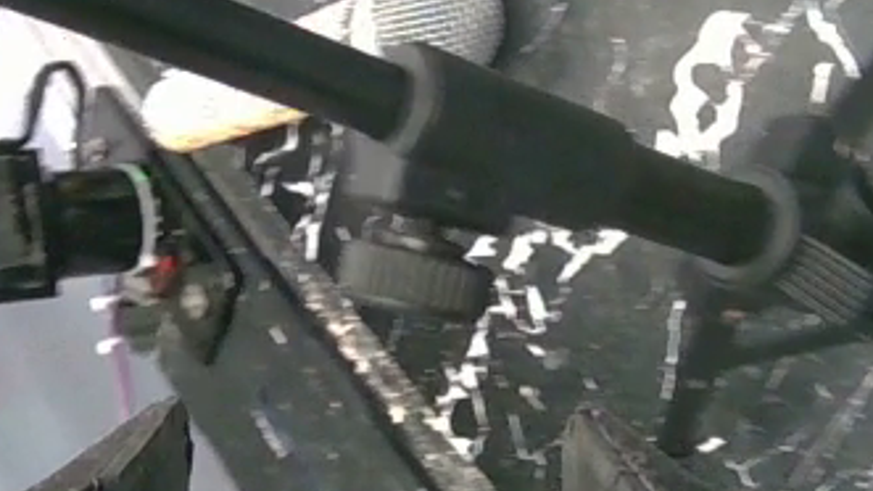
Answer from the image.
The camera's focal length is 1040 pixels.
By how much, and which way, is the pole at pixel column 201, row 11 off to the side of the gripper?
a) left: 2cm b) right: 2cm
a) left: 2cm

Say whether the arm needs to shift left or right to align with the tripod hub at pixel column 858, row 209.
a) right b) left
a) right

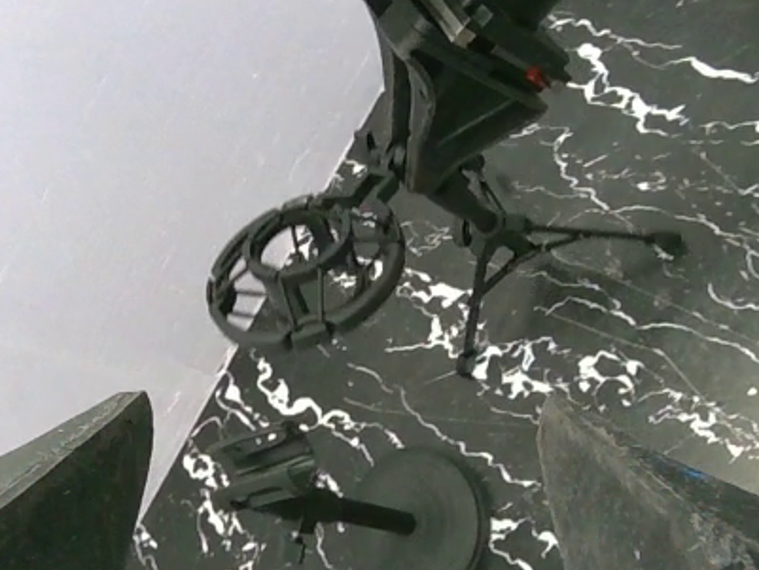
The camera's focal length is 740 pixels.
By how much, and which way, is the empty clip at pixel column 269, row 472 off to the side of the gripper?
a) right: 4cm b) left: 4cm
b) left: 4cm

